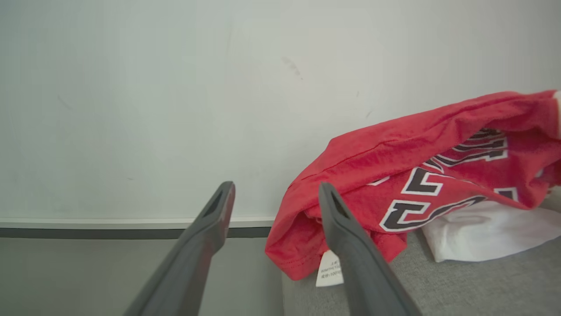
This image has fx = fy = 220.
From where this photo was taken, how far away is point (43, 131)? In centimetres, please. 40.1 centimetres
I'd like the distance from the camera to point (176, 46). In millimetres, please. 344 millimetres
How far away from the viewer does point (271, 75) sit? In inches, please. 14.9 inches
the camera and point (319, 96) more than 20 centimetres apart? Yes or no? Yes
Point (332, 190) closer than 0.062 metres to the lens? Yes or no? No
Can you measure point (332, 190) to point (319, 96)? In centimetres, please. 34.3 centimetres
